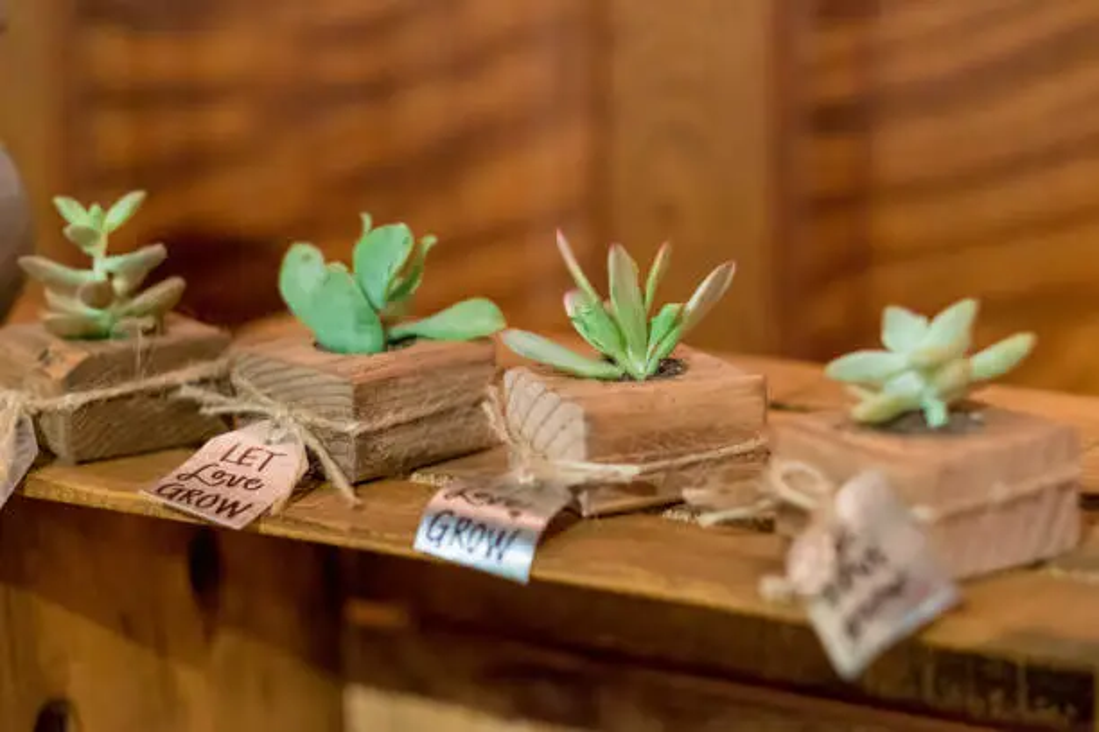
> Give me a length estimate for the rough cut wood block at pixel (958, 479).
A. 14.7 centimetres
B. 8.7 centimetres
B
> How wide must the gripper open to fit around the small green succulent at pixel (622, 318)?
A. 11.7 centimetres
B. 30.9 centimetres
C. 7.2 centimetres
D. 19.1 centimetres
C
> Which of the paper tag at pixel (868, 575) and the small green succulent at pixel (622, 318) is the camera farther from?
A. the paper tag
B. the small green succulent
B
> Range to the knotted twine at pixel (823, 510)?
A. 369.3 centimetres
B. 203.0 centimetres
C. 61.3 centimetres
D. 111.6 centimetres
C
